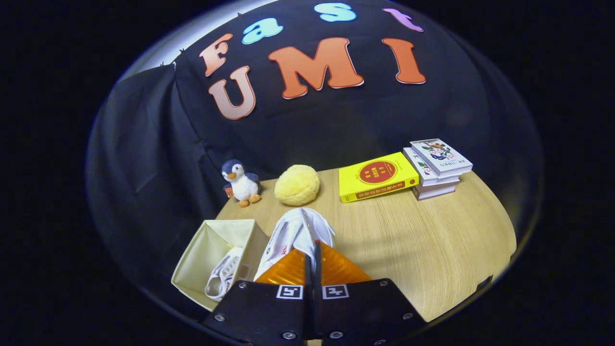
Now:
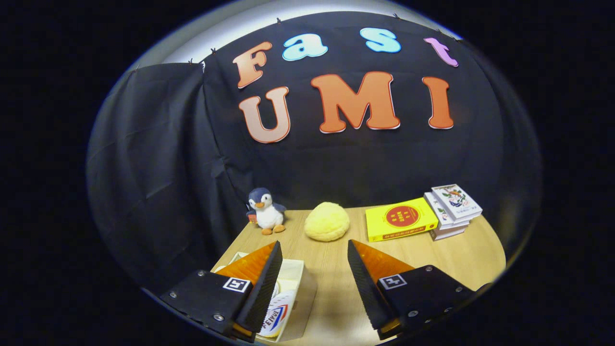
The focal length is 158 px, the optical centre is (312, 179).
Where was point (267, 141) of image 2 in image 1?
[237, 116]
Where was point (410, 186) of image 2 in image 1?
[388, 143]
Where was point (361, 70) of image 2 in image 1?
[316, 39]
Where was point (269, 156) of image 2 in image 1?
[242, 131]
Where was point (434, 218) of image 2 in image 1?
[414, 172]
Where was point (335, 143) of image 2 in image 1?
[301, 107]
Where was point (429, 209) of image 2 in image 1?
[407, 163]
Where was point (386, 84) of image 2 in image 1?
[342, 47]
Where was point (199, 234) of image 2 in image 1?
[190, 219]
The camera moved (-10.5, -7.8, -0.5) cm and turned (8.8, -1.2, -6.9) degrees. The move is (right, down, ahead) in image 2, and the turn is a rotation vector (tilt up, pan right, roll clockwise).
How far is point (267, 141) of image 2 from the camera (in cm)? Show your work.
Same point in image 1: (237, 116)
Lens distortion: too large to triangulate
Depth by eye ≈ 77.2 cm
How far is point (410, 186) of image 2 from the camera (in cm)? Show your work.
Same point in image 1: (388, 143)
Lens distortion: too large to triangulate
Depth by eye ≈ 66.0 cm
